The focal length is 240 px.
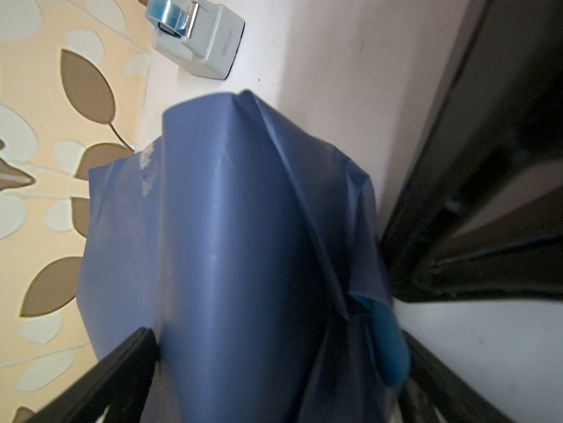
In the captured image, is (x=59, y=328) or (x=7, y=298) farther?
(x=59, y=328)

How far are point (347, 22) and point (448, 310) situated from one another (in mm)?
153

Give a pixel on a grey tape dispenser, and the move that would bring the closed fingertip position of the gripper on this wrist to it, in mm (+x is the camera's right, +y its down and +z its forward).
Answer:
(200, 39), offset (-66, -189, 106)

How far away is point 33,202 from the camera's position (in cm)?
38.0

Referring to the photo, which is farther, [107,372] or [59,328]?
[59,328]

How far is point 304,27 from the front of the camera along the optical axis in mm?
167

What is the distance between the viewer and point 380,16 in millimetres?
129

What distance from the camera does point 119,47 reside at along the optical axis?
43.4 cm

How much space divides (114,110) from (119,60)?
9.0 centimetres

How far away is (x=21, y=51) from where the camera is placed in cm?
35.0

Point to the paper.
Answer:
[230, 238]

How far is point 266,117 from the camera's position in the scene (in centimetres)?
6.5

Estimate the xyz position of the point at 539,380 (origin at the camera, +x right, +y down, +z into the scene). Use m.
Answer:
(0.082, 0.050, 0.077)

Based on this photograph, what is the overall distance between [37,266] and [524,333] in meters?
0.60

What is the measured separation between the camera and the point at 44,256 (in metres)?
0.40

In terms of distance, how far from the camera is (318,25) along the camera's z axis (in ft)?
0.52

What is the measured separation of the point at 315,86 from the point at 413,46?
5.7cm

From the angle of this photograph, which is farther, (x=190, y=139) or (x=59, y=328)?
(x=59, y=328)

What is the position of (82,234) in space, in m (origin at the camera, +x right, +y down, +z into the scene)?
(-0.376, 0.041, 0.431)
